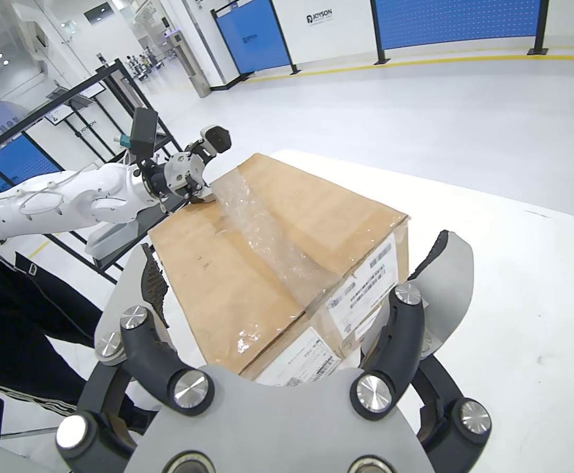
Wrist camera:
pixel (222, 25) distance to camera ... 383 centimeters
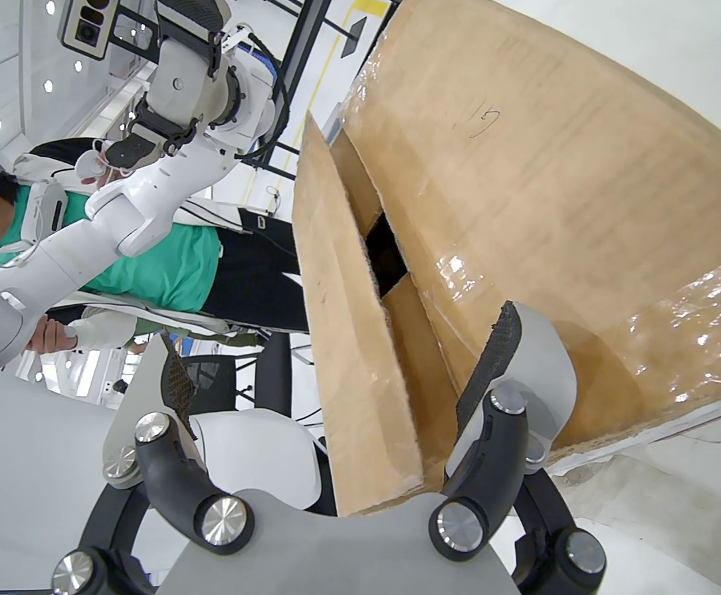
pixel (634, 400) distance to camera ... 9 centimeters
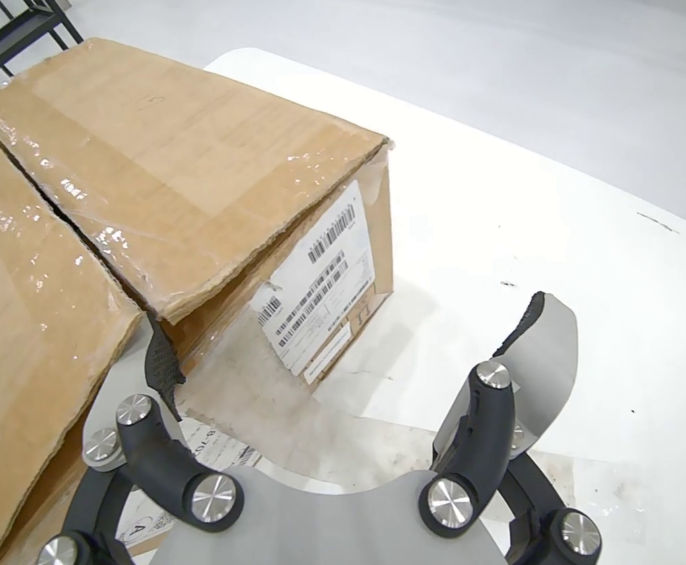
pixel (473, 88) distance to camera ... 142 centimeters
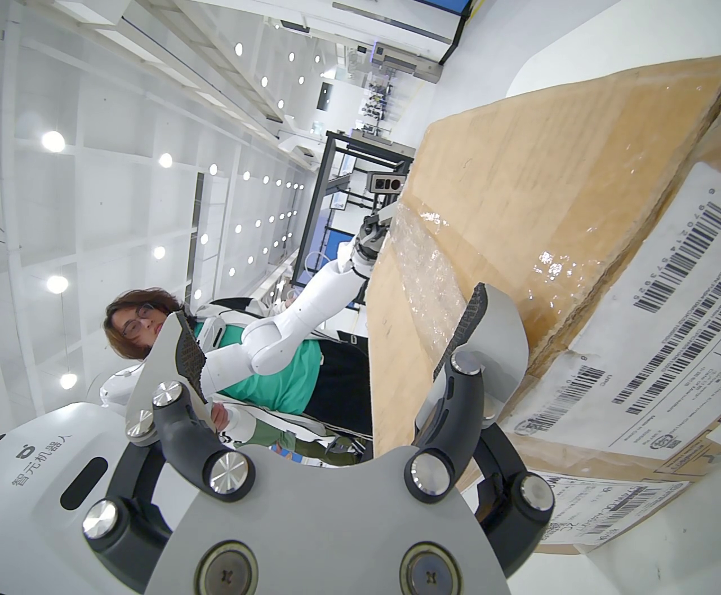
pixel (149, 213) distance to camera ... 356 centimeters
